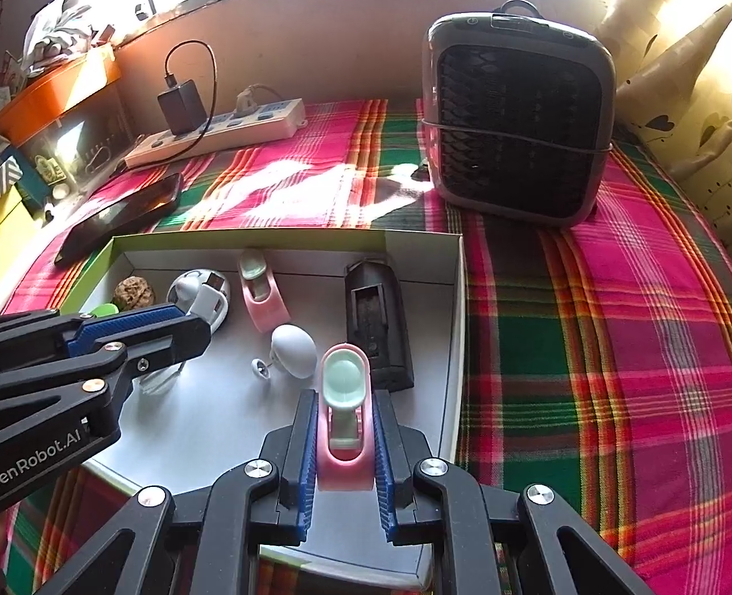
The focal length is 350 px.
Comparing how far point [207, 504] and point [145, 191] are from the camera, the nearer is point [207, 504].
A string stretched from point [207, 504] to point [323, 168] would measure 28 centimeters.
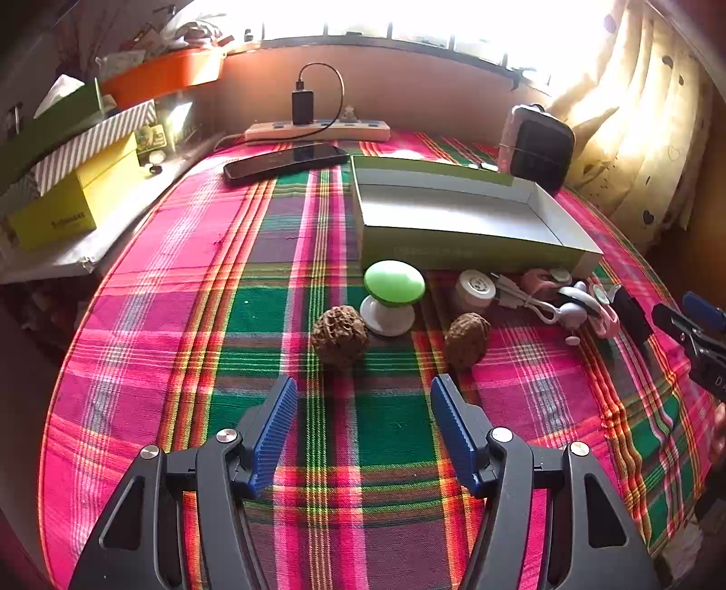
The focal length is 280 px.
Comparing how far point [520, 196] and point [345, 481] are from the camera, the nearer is point [345, 481].
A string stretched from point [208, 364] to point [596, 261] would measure 33 centimeters.
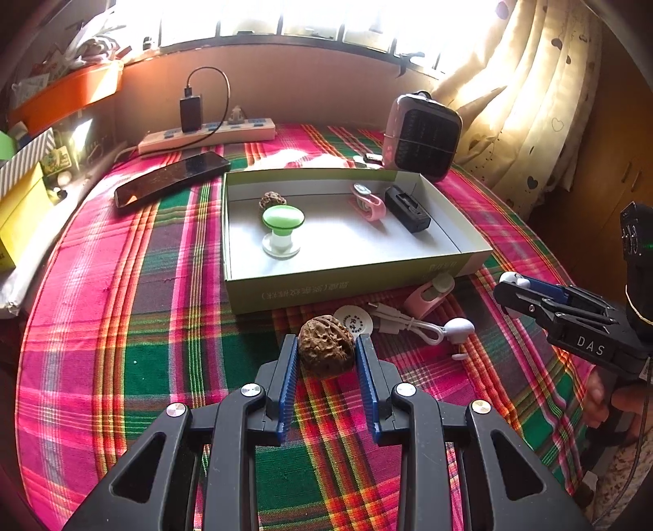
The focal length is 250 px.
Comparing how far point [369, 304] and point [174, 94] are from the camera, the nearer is point [369, 304].
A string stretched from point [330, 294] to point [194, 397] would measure 11 centimeters.
